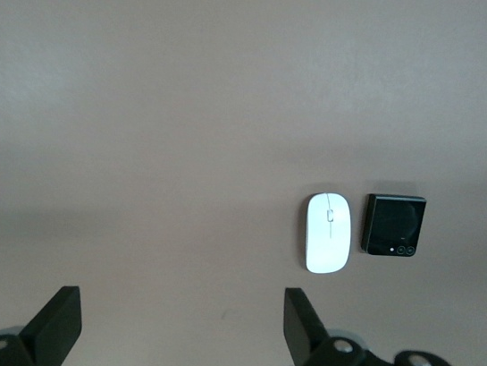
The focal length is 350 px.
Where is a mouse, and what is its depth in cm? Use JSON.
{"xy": [329, 211], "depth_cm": 44.7}
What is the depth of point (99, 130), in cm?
43.2
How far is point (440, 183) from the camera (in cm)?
46.8
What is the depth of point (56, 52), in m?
0.412
